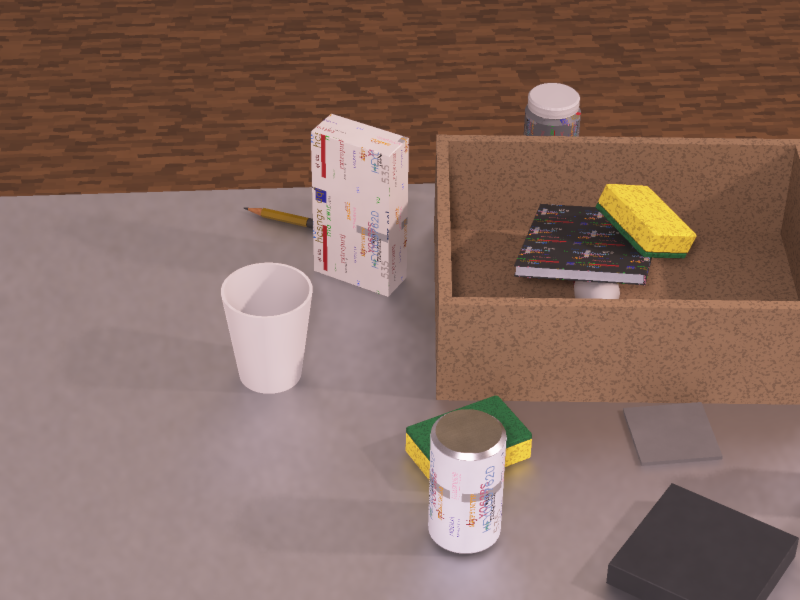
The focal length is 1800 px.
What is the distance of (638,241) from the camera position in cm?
181.5

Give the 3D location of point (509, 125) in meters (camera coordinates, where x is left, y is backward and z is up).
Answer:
(-0.232, -3.811, 0.370)

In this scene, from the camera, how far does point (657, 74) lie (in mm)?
3984

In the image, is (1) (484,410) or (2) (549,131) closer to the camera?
(1) (484,410)

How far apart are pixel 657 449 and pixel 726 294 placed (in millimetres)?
267

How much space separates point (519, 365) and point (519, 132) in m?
2.078

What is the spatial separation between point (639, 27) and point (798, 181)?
2285 mm

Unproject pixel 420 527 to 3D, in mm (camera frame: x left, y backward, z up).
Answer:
(-19, -1646, -208)

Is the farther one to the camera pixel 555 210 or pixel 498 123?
pixel 498 123

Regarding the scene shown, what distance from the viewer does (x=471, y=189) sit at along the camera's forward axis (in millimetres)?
1979

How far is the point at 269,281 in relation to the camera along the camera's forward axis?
179.4 centimetres

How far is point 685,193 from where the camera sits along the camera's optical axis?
1980mm

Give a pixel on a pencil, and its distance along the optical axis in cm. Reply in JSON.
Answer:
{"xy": [283, 216], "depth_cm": 201.9}

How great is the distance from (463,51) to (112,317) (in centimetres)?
228.9

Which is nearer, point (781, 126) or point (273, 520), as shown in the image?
point (273, 520)

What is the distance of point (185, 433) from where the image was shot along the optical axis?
1744 millimetres

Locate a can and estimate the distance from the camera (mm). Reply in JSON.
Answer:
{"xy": [466, 480], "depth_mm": 1560}

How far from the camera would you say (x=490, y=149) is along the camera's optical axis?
194.7cm

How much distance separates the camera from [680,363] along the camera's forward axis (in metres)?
1.756
